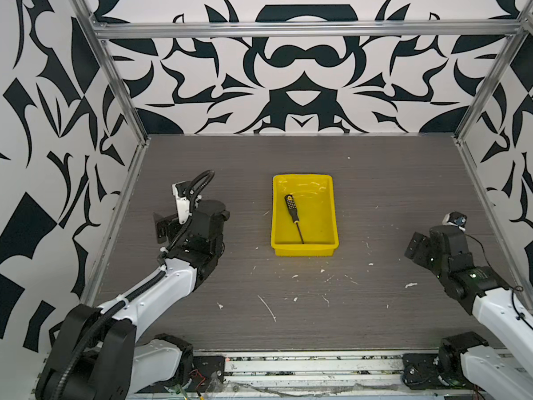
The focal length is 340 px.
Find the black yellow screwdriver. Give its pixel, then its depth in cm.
(290, 201), 101.8 cm
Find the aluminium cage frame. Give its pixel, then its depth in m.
(530, 26), 0.898 m
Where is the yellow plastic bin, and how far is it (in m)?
(313, 195), 1.070 m
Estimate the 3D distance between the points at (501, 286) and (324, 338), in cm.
41.8
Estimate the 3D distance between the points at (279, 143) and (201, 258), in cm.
67.7
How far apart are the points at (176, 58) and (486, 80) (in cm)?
99.2
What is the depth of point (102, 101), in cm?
104.5
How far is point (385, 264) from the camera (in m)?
0.925
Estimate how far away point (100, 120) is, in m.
1.021
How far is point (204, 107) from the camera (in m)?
1.194
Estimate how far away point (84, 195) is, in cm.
94.4
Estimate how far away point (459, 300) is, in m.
0.598
